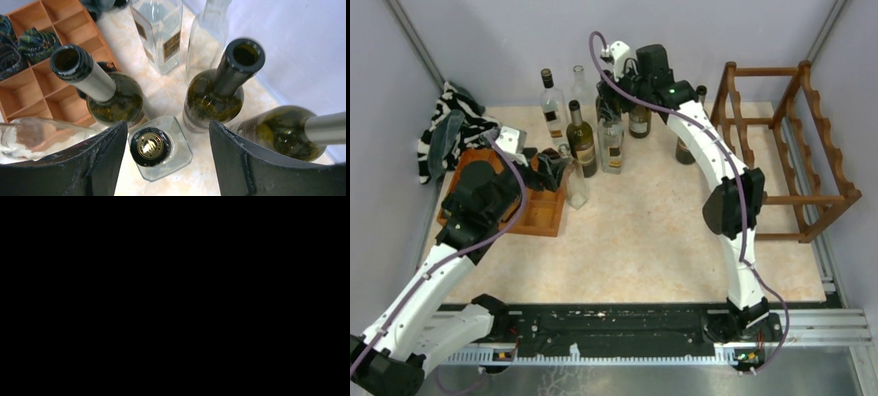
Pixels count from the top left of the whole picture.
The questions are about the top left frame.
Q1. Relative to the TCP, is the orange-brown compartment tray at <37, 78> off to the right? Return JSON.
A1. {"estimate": false}

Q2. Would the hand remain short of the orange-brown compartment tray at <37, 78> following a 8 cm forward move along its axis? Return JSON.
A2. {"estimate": true}

